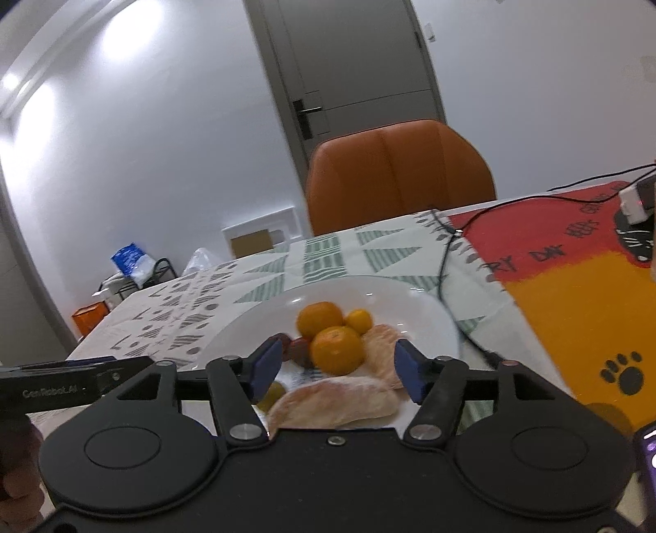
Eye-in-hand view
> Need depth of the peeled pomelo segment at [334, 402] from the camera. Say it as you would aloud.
nineteen centimetres
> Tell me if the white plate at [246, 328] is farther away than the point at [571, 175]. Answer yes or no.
no
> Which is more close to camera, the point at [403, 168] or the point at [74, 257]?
the point at [403, 168]
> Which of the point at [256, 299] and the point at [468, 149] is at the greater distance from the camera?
the point at [468, 149]
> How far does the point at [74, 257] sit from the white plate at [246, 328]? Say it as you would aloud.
two hundred fifty-five centimetres
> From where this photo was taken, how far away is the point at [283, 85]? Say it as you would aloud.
one hundred forty-two centimetres
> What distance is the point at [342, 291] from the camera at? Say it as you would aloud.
twenty-nine centimetres
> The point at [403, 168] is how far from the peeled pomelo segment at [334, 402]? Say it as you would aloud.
sixty-eight centimetres
